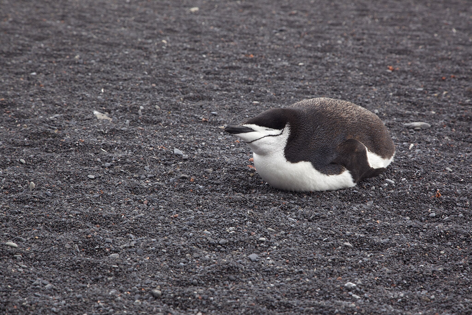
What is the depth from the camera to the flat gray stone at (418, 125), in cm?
940.6
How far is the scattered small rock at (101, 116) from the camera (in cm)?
931.2
